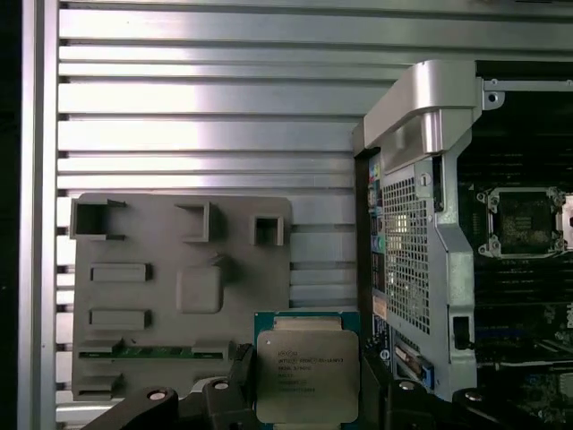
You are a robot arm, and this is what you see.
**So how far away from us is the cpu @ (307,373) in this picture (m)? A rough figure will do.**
0.15m

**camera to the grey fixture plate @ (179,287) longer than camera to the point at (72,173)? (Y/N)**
N

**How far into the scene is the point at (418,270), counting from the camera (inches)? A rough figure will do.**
10in

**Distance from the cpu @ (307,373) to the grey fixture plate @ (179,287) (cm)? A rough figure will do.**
11cm

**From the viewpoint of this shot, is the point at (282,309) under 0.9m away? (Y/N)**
Y

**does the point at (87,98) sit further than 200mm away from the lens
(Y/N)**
Y

